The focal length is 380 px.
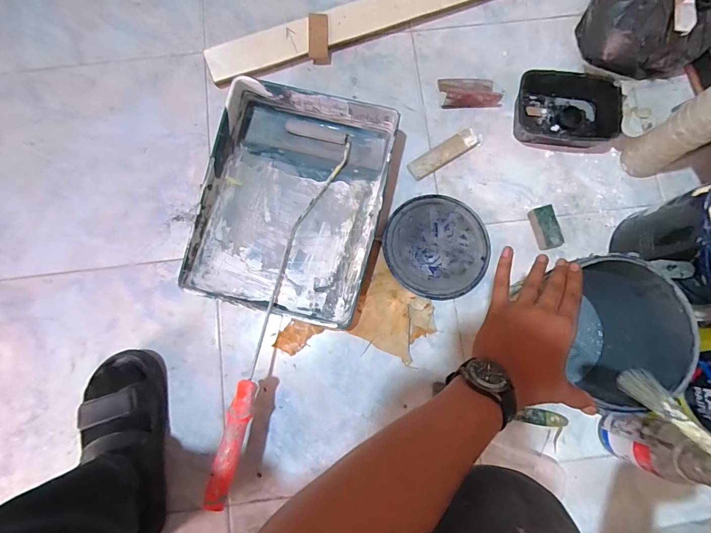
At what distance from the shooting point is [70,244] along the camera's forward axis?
26.32 inches

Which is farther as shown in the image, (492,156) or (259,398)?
(492,156)

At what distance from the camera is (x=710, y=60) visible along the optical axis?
26.02 inches

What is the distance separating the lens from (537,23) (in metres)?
0.728

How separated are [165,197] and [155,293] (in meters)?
0.167

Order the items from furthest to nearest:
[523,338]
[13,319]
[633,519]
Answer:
[13,319] > [633,519] > [523,338]

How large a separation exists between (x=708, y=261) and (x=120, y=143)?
2.938 feet

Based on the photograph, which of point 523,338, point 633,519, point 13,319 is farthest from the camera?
point 13,319

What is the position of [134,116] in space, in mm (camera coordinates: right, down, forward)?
(-399, -270, 682)

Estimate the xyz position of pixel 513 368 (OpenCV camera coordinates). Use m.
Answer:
(0.158, 0.103, 0.379)

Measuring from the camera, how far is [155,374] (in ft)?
1.878

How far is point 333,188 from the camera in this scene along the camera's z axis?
64.2 cm

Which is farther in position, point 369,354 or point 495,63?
point 495,63

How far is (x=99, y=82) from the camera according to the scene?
68.2 cm

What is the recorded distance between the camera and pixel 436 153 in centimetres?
66.9

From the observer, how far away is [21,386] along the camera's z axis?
60.0 centimetres

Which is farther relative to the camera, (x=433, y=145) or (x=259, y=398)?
(x=433, y=145)

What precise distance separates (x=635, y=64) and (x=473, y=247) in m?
0.430

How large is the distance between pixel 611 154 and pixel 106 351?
3.049ft

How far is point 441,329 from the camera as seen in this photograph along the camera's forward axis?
2.051 feet

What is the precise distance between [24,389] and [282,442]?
1.369 feet

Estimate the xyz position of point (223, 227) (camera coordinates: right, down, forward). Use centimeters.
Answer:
(-21.7, -6.3, 62.1)

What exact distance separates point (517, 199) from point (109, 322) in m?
0.717
